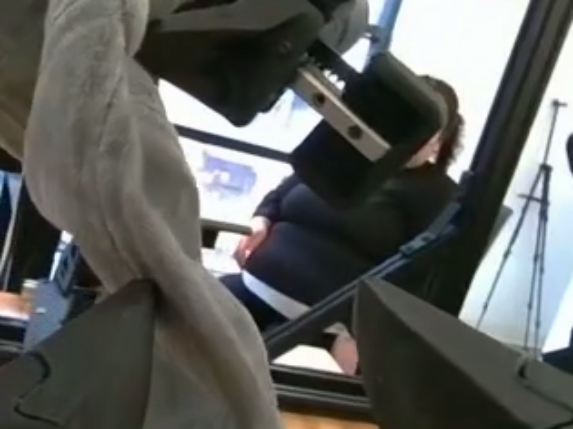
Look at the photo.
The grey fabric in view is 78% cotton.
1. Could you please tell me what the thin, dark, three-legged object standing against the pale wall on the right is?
It is a tripod.
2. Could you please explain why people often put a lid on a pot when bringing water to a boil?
A lid keeps heat in, so the water boils faster.
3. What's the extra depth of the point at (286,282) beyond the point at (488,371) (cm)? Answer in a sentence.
The depth gap between the point at (488,371) and the farther point at (286,282) is 150.7 cm.
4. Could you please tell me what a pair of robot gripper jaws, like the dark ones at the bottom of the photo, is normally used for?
They are normally used for grasping and holding objects.
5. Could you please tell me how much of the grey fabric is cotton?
78%
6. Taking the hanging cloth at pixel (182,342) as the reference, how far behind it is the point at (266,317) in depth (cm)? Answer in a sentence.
Along the optical axis, the point at (266,317) lies beyond the hanging cloth at pixel (182,342) by 148.2 cm.
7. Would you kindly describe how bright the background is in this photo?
Very bright, partly washed out.
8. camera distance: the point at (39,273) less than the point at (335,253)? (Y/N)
Y
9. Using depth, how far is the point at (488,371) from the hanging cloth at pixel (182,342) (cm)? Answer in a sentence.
The real-world distance between the point at (488,371) and the hanging cloth at pixel (182,342) is approximately 5.6 cm.
